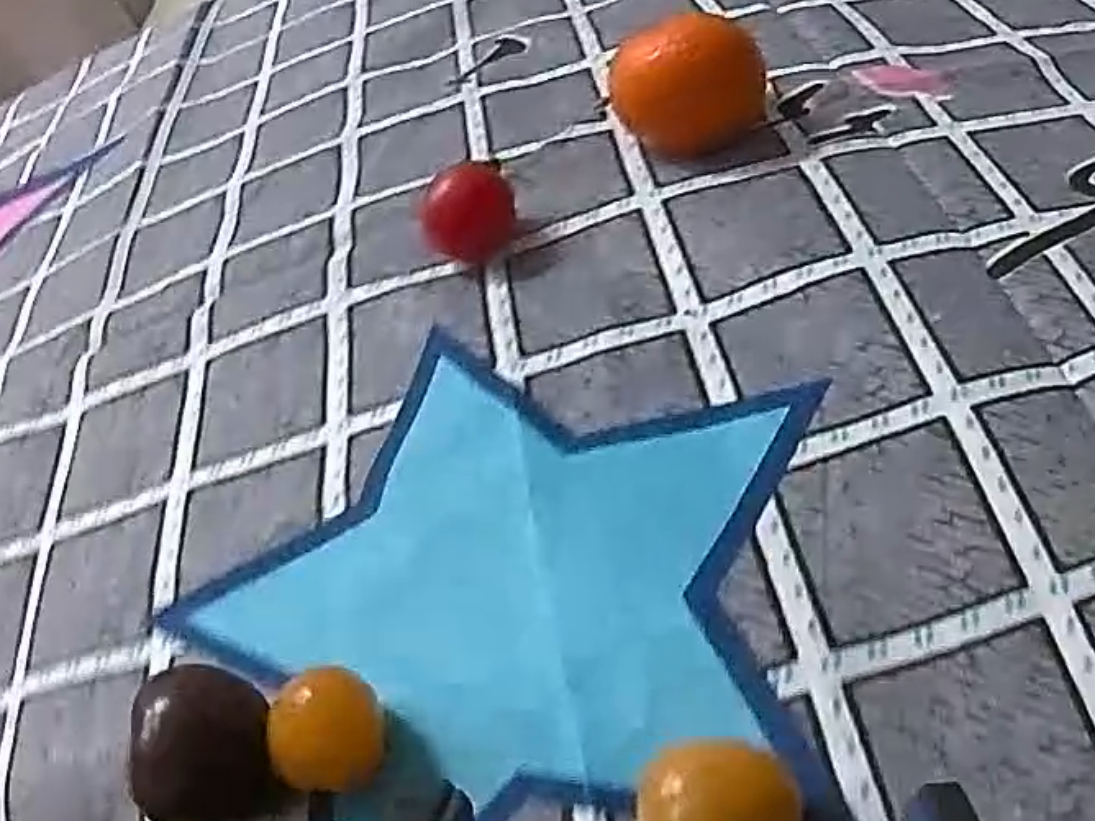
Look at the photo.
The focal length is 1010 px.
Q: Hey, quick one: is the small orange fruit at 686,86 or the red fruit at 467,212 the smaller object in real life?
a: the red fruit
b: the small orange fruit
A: a: the red fruit
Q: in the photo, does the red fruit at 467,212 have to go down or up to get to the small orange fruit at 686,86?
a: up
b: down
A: a: up
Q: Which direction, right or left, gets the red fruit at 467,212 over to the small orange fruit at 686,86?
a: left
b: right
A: b: right
